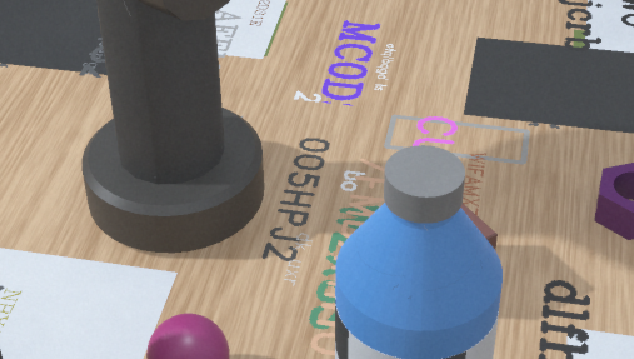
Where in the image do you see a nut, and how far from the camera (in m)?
(629, 212), 0.666 m

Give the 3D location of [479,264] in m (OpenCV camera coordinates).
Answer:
(0.063, 0.033, 0.478)

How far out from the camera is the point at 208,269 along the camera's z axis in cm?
66.3

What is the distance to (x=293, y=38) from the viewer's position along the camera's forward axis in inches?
32.65

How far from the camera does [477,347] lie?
489mm

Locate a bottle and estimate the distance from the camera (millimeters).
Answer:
(415, 324), 470 millimeters

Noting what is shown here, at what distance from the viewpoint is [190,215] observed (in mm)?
653

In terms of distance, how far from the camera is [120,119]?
0.65 m

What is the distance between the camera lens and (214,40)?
24.95 inches

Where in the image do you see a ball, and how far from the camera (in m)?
(189, 353), 0.572 m

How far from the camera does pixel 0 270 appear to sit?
2.178 feet

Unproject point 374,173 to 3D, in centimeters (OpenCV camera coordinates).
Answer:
(3.4, -0.4, 72.3)

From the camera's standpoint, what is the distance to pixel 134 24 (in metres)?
0.60
